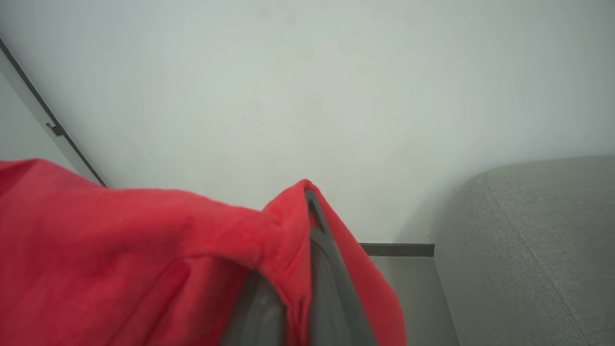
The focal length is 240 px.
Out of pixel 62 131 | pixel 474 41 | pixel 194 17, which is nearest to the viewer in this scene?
pixel 474 41

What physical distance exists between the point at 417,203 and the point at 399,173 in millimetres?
99

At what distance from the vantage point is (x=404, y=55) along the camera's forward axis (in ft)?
1.209

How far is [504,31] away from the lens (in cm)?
31.8

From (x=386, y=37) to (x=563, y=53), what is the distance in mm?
258

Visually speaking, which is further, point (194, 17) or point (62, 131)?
point (62, 131)

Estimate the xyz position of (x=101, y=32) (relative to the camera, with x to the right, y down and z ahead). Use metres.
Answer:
(-0.422, -0.324, 0.446)

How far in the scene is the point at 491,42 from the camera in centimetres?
33.1

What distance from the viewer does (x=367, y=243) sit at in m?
0.667

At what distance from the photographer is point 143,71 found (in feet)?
1.589

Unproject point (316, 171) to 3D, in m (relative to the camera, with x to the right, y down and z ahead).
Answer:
(0.018, -0.047, 0.554)

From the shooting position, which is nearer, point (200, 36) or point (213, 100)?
point (200, 36)

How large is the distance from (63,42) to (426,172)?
2.768 feet

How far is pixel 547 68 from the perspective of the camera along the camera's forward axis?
1.086ft

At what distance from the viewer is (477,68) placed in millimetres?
356

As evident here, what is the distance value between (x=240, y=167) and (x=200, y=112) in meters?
0.155

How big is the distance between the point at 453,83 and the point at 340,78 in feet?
0.613

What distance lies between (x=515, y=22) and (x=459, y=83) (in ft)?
0.330

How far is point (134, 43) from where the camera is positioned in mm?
449

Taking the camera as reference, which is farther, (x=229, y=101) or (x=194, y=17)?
(x=229, y=101)

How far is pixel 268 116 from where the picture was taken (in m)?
0.489

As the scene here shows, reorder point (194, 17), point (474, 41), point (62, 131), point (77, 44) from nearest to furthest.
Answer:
1. point (474, 41)
2. point (194, 17)
3. point (77, 44)
4. point (62, 131)

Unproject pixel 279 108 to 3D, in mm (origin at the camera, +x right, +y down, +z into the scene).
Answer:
(-59, -169, 474)
